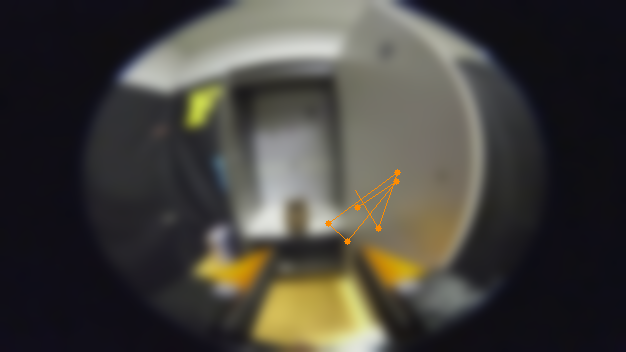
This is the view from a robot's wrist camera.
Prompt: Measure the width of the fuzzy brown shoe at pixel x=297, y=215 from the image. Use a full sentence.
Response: The span of the fuzzy brown shoe at pixel x=297, y=215 from edge to edge is 7.9 cm.

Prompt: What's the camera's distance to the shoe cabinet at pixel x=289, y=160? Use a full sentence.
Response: Along the camera's viewing axis, the shoe cabinet at pixel x=289, y=160 is 69.0 cm out.

